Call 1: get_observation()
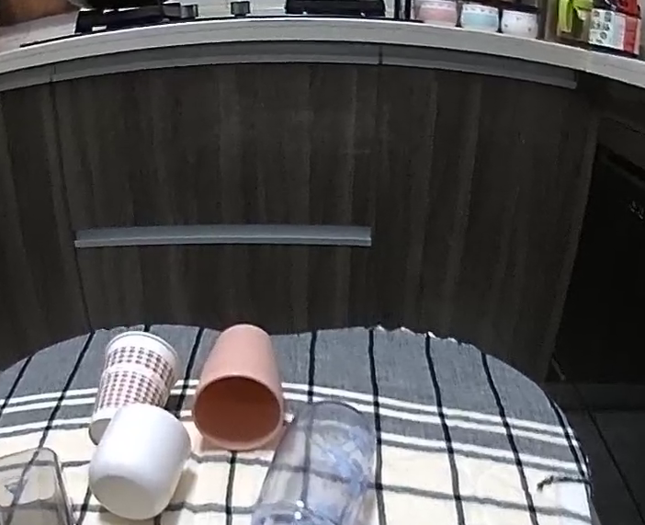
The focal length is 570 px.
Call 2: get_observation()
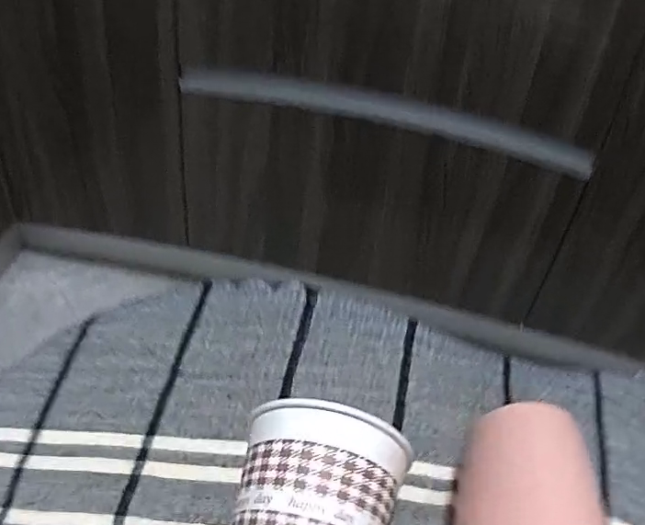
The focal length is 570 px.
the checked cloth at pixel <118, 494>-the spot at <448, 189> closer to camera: checked cloth at pixel <118, 494>
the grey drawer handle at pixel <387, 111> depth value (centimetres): 75
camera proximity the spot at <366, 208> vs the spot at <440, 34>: spot at <440, 34>
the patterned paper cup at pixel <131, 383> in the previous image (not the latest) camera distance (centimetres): 43
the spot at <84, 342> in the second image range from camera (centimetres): 31
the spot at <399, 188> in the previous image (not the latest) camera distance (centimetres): 103
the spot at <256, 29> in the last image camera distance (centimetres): 72
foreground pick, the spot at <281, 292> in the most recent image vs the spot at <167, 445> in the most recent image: spot at <167, 445> in the most recent image
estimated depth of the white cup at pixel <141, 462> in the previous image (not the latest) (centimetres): 35
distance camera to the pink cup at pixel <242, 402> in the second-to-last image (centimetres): 45
